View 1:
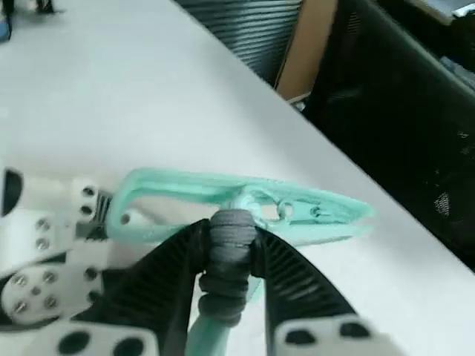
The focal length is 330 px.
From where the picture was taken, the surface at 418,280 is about 41.1 centimetres away.
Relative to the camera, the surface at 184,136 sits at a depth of 41.9 centimetres.
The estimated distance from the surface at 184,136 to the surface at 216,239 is 30.3 centimetres.
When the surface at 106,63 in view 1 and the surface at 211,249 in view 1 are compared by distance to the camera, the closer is the surface at 211,249 in view 1.
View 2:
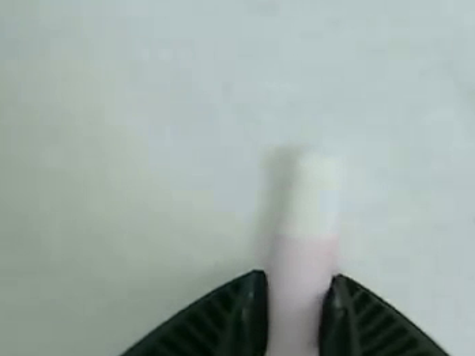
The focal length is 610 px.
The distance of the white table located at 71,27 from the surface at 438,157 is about 8.4 centimetres.
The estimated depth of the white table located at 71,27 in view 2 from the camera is 13.5 centimetres.
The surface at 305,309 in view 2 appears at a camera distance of 13.2 centimetres.
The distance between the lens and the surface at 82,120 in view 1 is 38.3 centimetres.
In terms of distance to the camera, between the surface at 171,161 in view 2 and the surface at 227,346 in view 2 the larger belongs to the surface at 171,161 in view 2.
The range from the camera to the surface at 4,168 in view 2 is 14.2 centimetres.
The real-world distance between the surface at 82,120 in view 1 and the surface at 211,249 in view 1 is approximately 31.9 centimetres.
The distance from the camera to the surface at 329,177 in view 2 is 13.5 centimetres.
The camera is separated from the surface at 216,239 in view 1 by 13.3 centimetres.
